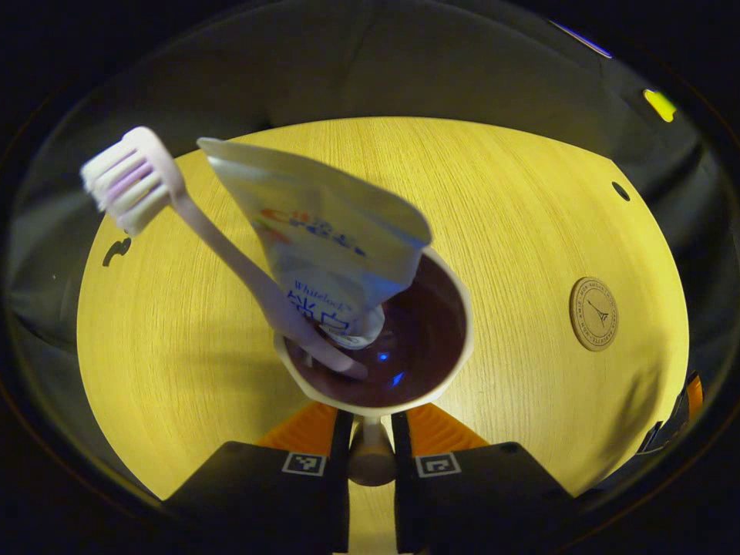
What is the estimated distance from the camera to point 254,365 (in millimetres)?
181

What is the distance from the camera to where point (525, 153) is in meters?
0.280

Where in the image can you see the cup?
(415, 338)

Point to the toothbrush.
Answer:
(238, 260)

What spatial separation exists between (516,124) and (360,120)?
271mm

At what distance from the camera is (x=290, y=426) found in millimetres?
81

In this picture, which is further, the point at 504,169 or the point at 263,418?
the point at 504,169

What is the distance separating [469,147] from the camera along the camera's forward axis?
0.273 meters

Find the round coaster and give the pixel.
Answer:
[593,314]

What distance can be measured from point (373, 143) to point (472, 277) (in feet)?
0.721

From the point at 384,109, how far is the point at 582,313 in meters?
0.393

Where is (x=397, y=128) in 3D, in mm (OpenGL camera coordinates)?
(37, 236, -284)

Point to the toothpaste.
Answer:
(321, 232)

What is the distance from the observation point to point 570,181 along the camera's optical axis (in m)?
0.265

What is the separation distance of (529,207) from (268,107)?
362mm

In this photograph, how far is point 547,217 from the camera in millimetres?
236

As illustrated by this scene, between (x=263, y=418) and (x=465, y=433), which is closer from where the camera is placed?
(x=465, y=433)

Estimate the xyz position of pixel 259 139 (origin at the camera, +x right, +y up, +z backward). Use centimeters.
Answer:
(-16.1, 22.9, -28.0)

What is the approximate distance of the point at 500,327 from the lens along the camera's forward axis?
0.635 feet

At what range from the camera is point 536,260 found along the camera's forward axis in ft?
0.710

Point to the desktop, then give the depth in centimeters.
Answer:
(499, 201), 24.1 centimeters

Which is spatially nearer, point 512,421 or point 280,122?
point 512,421
